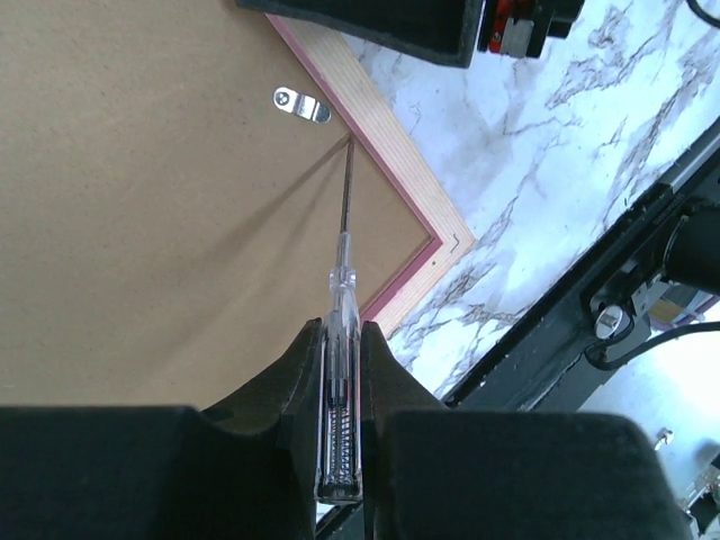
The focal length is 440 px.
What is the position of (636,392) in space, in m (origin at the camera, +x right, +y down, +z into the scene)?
(0.264, 0.113, 0.424)

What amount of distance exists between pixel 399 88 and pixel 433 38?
81mm

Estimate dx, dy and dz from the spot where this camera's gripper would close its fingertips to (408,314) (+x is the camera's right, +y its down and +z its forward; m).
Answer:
(0.032, 0.003, 0.102)

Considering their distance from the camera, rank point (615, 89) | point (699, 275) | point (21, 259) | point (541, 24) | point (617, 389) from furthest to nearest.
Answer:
point (617, 389)
point (699, 275)
point (615, 89)
point (21, 259)
point (541, 24)

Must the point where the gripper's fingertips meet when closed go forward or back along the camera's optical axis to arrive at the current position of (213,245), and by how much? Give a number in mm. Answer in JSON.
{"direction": "forward", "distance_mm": 26}

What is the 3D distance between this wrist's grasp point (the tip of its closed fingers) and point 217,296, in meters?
0.066

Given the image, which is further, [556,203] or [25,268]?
[556,203]

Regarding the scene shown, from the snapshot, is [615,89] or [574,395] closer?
[615,89]

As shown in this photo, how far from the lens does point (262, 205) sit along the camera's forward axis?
0.585ft

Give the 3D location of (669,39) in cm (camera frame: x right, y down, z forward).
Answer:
(18.9, -14.5, 26.9)

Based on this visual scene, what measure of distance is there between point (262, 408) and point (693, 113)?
36.8 cm

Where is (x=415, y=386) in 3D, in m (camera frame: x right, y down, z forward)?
(0.011, 0.023, 0.090)

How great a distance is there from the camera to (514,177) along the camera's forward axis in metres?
0.250

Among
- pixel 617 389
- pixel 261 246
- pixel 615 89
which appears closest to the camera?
pixel 261 246

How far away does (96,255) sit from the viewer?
0.514 feet

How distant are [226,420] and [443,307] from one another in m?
0.205

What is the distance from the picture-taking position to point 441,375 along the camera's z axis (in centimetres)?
28.4

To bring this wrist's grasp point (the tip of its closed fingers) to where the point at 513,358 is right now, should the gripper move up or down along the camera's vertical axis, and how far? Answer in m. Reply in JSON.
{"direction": "down", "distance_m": 0.040}

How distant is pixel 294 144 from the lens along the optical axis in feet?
0.574

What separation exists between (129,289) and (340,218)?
0.294 ft

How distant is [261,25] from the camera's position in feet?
0.504

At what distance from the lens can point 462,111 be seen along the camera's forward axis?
0.218m

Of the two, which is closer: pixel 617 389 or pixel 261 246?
pixel 261 246

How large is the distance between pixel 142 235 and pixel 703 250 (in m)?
0.355

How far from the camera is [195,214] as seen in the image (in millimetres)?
168

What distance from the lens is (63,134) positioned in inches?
5.47

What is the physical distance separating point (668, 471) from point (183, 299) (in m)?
0.641
